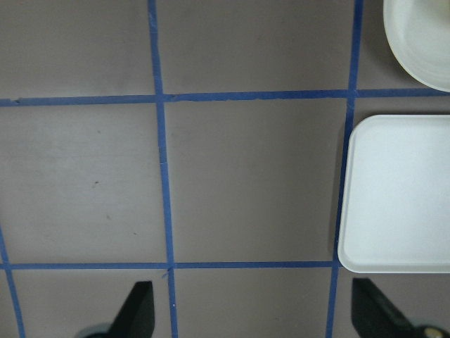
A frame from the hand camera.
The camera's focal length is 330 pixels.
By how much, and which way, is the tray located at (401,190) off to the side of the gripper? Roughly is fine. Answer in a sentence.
It's 9 inches to the right.

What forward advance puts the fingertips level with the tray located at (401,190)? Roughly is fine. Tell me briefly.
About 11 inches, forward only.

